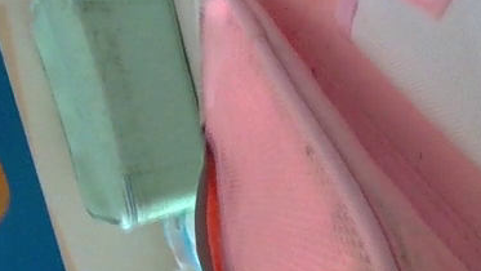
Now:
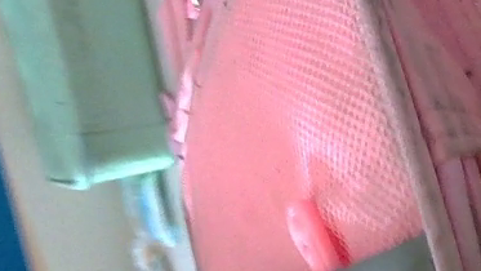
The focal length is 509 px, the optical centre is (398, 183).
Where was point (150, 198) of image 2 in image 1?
[190, 231]
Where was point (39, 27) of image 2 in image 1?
[80, 69]
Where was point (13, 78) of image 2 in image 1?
[54, 114]
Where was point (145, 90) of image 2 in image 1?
[186, 127]
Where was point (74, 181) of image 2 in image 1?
[116, 220]
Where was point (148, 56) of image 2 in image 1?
[188, 91]
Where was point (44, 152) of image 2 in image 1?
[86, 189]
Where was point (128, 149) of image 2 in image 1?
[171, 187]
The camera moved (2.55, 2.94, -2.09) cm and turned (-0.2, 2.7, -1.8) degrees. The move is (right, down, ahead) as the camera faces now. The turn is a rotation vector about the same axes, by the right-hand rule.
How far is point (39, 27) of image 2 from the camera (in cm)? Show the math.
In image 1: (80, 69)
Lens distortion: too large to triangulate
Depth ≈ 47.5 cm
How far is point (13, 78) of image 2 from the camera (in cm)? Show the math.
In image 1: (54, 114)
Lens distortion: too large to triangulate
Depth ≈ 62.1 cm
